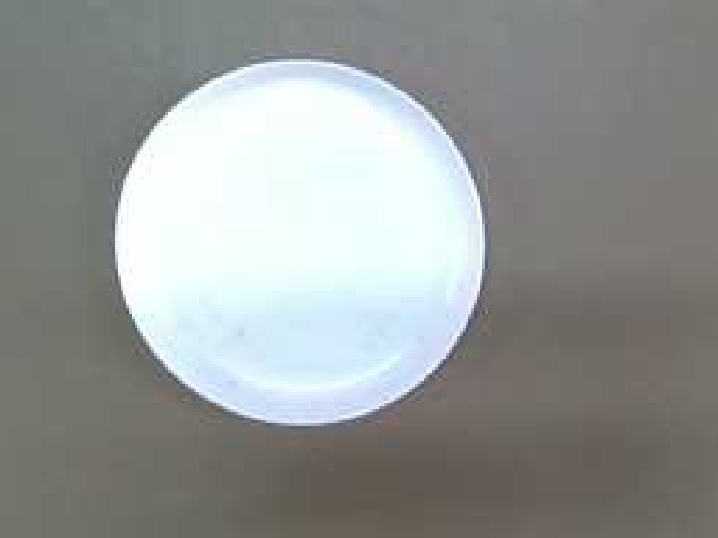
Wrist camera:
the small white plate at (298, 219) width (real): 18.6 cm
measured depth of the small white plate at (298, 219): 55.9 cm
